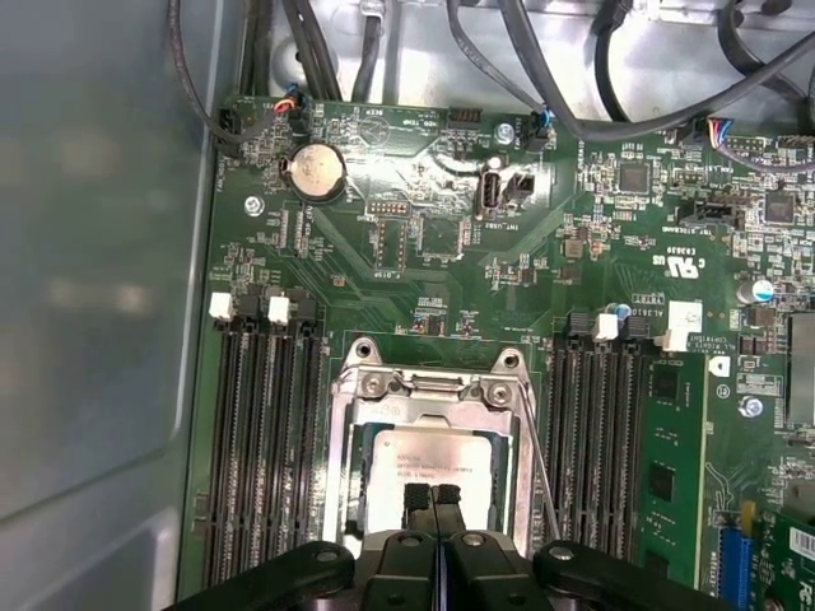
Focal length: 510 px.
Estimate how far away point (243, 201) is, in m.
0.194
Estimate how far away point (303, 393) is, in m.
0.188
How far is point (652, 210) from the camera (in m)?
0.195
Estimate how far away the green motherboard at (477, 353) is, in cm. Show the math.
True size ≈ 22.4 cm
Edges: (200, 348), (788, 359)
Size in the image = √((788 - 200)² + (359 - 348)²) = 588 px
Depth = focal length · true size / size in the image = 510 · 22.4 / 588 = 19.4 cm
